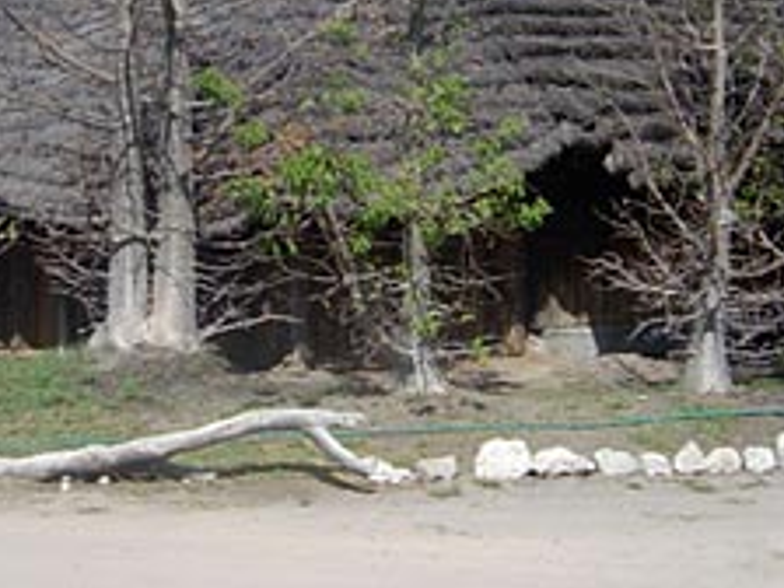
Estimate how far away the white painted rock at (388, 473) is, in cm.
1064.1
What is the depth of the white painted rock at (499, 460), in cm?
1082.8
